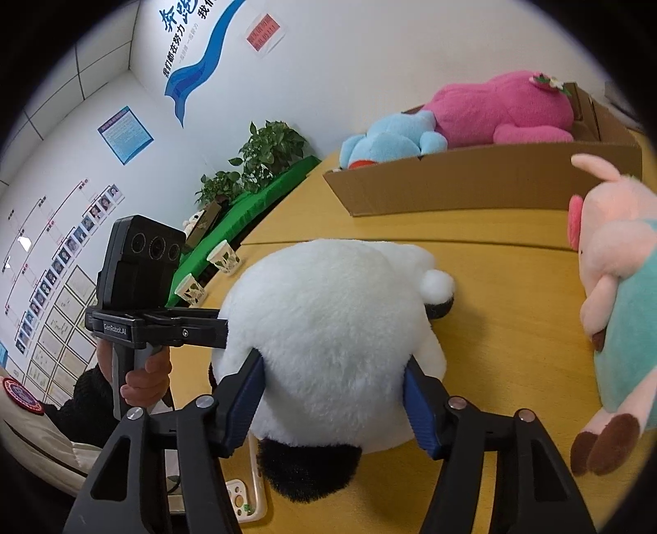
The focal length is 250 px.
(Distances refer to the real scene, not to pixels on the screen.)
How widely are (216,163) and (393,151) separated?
222.9 cm

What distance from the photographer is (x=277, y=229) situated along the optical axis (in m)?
0.61

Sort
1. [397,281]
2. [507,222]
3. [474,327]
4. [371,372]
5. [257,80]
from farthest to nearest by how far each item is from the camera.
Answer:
[257,80] > [507,222] > [474,327] > [397,281] > [371,372]

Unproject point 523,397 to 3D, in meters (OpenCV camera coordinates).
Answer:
(0.124, 0.072, 0.115)

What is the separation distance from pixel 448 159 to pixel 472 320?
0.551ft

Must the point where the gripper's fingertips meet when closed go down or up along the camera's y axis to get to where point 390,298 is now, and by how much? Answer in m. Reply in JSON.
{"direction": "up", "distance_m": 0.030}

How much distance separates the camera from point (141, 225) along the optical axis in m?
0.17

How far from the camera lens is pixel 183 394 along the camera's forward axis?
1.139 ft

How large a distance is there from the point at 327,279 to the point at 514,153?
0.22 meters

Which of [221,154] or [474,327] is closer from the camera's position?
[474,327]

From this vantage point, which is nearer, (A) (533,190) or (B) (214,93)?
(A) (533,190)

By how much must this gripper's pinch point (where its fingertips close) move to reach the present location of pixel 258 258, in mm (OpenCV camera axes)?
(-164, -95, 422)

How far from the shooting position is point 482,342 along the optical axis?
0.16 m

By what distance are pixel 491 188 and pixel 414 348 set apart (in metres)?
0.22

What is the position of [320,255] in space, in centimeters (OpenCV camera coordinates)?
(-0.5, -1.5, 13.0)

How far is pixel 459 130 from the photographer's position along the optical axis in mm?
308

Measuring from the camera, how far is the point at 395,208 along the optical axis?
0.34 m

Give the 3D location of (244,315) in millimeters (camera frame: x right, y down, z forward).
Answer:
(-41, 15, 117)

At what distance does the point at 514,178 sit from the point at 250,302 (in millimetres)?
263

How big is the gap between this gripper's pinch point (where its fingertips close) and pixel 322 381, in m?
0.03

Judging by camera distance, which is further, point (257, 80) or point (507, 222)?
point (257, 80)

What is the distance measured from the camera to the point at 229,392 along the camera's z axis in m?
0.08

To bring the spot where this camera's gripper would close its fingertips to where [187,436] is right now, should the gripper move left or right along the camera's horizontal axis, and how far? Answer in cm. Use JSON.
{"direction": "left", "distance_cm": 4.3}

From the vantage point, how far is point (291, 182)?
1.26 m

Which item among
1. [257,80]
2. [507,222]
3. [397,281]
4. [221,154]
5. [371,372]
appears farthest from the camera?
[221,154]

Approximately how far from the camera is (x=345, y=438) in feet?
0.34

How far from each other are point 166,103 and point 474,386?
9.023 ft
